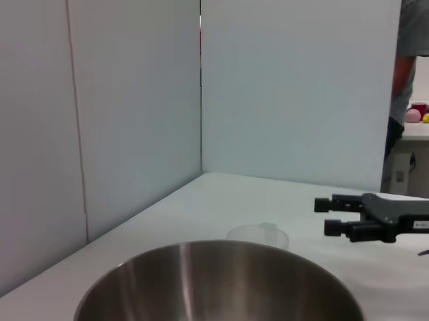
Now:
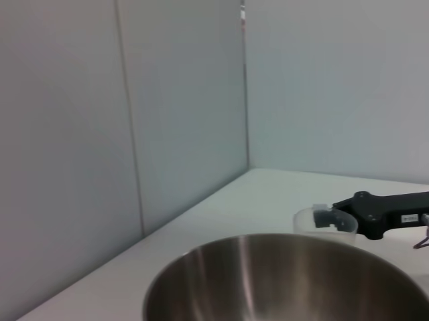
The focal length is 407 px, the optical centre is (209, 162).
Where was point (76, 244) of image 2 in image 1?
[13, 252]
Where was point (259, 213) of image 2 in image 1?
[208, 218]
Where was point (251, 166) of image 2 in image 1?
[204, 170]
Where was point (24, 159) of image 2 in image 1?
out of view
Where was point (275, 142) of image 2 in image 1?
[227, 146]
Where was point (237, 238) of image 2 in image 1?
[178, 246]
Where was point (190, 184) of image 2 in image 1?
[140, 188]
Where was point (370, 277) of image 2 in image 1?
[304, 283]
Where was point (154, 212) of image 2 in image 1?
[100, 217]
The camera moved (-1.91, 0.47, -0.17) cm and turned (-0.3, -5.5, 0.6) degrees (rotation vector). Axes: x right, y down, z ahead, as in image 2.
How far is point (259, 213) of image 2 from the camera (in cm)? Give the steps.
Match in image 1: (208, 218)
Lens distortion: small
Without the rotation = (208, 218) rotated by (0.3, 5.5, -0.6) degrees = (248, 216)
Disparity in x = 248 - 259 = -11 px
Pixels from centre = 248 - 209 = 39 px
Depth = (focal length * move right - pixels from centre * move ahead) / disparity = (407 * (-1.91) - 39 * (-0.17)) / (-11) = (-777.37 - (-6.63)) / (-11) = -770.74 / (-11) = 70.1 cm
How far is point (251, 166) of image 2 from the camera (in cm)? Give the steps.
Match in image 1: (204, 170)
Lens distortion: small
Without the rotation = (204, 170) rotated by (0.3, 5.5, -0.6) degrees = (243, 168)
Disparity in x = 243 - 251 = -8 px, too small to triangulate
Depth by eye ~ 97.0 cm
